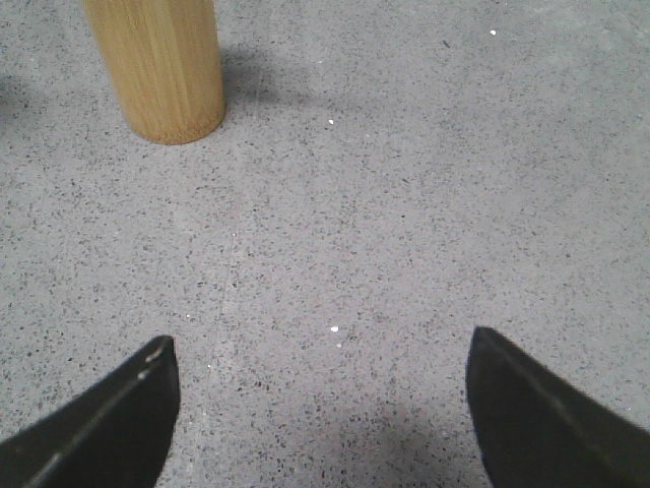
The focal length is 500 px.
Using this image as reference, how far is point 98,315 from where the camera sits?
30.6 cm

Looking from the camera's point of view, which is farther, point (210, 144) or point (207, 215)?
point (210, 144)

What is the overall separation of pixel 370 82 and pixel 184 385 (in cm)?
29.2

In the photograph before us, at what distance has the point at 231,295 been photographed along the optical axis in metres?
0.319

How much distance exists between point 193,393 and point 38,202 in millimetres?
176

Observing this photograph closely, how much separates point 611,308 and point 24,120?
44.3cm

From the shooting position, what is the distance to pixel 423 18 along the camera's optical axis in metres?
0.495

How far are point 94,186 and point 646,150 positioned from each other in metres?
0.436

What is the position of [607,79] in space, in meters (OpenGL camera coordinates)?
(0.264, 0.140, -0.465)

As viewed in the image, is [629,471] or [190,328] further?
[190,328]

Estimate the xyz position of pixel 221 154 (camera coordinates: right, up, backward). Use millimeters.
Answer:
(-76, 60, -382)

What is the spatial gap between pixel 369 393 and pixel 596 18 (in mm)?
462

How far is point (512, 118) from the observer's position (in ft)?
1.403

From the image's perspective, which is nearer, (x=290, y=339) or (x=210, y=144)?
(x=290, y=339)

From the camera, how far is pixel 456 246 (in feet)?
1.157

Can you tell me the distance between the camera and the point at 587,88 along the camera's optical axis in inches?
17.95

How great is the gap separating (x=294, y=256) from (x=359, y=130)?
0.130m

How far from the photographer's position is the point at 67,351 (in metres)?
0.293

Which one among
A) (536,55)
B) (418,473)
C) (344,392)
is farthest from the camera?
(536,55)

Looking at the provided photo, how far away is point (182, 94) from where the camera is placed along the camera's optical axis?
34.0 centimetres

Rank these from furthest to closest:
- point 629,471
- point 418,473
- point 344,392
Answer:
point 344,392, point 418,473, point 629,471

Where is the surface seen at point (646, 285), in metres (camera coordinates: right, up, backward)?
(0.223, -0.036, -0.346)

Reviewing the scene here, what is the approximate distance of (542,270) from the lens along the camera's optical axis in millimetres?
347
